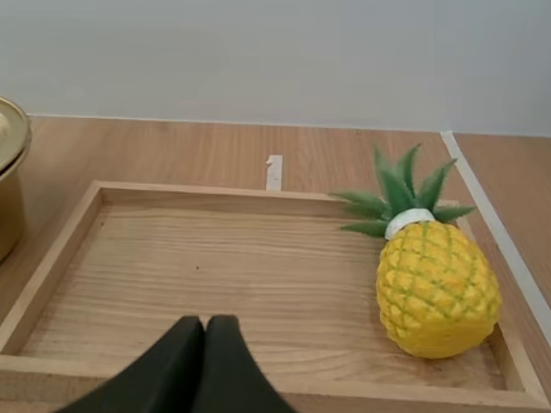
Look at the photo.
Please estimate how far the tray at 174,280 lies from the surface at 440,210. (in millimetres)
It's about 162 mm.
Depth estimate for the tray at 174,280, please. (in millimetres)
It's 297 mm away.
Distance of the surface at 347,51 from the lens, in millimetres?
441 mm.
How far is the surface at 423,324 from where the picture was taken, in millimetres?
It's about 228 mm away.
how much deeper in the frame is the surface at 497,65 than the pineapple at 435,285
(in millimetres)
It's 218 mm farther away.
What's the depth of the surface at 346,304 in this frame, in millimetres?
I'd say 288 mm.
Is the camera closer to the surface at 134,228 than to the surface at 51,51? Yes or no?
Yes
